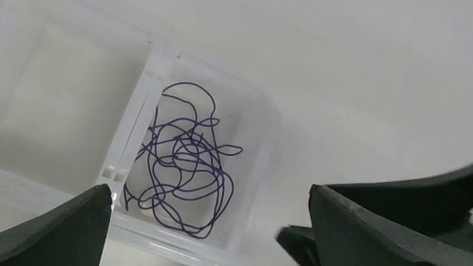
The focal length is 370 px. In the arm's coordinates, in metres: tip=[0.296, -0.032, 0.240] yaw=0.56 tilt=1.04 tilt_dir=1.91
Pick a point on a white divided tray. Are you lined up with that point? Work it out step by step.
White divided tray: pixel (37, 88)
Spot straight below the gripper: (129, 196)
Gap right in the image ≈ -0.089 m
Gap up in the image ≈ 0.102 m
Image right, in the arm's axes = (cos(yaw), sin(yaw)) = (cos(0.56), sin(0.56)) = (0.847, 0.531)
Image up, in the arm's axes = (-sin(yaw), cos(yaw)) = (-0.531, 0.847)
Move = gap right × image right + gap up × image up = -0.089 × (0.847, 0.531) + 0.102 × (-0.531, 0.847) = (-0.130, 0.039) m
New position = tip + move = (0.296, -0.032) + (-0.130, 0.039) = (0.166, 0.007) m
Length of the move = √((-0.130)² + 0.039²) = 0.136 m
Lined up (within 0.02 m)? 0.136 ≥ 0.02, so no
